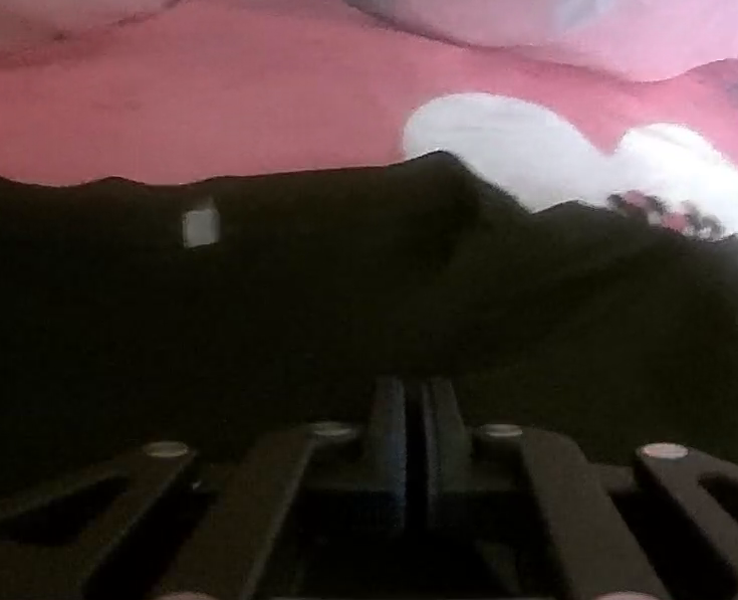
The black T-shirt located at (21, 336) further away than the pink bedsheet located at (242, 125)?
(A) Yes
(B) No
B

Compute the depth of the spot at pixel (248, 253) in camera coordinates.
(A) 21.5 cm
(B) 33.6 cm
A

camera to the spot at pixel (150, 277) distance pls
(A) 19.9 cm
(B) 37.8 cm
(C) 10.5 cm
A

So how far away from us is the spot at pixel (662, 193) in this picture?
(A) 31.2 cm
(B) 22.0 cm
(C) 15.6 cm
A

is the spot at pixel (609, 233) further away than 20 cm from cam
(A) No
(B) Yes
B

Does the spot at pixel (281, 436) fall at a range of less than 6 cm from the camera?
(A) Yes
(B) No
B

